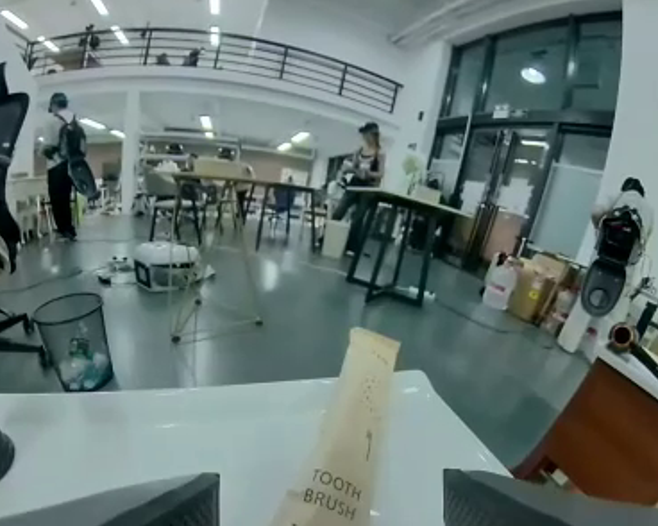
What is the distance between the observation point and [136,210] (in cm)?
510.7

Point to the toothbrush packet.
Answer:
(328, 478)

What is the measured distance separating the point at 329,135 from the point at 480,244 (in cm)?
423.6

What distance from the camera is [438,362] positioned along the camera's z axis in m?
1.32

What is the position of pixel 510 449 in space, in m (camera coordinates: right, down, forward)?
(0.697, 0.664, 0.729)

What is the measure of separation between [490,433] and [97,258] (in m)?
3.20

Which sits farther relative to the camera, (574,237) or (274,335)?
(574,237)

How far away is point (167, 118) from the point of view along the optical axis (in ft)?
18.29

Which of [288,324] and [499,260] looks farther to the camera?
[499,260]

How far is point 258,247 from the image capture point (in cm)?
318.9

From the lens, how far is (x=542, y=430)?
0.84 metres

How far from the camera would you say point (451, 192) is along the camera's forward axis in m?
5.14

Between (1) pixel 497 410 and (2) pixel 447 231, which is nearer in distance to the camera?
(1) pixel 497 410

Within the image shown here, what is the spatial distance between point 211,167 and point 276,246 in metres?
2.52

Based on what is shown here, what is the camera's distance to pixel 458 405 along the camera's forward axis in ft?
3.21

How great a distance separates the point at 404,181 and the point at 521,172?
3.54 metres

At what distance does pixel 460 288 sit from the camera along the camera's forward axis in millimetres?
3157

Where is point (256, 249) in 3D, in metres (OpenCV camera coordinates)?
(-0.823, -0.169, 3.115)
